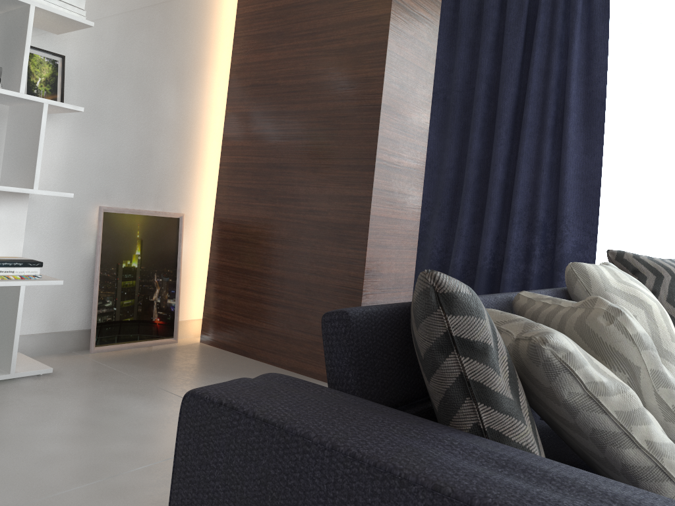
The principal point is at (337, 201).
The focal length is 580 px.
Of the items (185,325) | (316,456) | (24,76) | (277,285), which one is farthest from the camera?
(185,325)

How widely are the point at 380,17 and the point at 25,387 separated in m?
2.12

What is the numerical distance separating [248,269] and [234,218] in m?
0.30

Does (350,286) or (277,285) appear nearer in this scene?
(350,286)

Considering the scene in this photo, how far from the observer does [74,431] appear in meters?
1.83

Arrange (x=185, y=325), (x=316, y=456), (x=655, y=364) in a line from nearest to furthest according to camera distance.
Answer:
(x=316, y=456) < (x=655, y=364) < (x=185, y=325)

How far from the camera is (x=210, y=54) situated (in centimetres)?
331

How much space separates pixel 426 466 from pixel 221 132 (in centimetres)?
299

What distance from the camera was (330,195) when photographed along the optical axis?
2.76m

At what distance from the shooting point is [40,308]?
103 inches

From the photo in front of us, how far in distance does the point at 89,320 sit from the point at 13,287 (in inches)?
23.1

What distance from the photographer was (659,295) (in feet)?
7.99

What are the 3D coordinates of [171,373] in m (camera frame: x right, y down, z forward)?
(-0.73, 0.76, 2.57)

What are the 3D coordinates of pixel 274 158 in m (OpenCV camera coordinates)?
(-0.32, -0.22, 3.00)

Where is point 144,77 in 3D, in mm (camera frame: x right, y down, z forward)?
(-986, -632, 2977)

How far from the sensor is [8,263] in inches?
88.5

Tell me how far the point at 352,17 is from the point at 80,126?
138 centimetres

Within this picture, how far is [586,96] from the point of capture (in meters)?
3.70

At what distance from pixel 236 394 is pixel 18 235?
213 centimetres

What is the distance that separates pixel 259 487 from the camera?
687mm

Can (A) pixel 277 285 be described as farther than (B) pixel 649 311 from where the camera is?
Yes

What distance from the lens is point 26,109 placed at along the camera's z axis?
236cm

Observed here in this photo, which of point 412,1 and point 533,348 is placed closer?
point 533,348
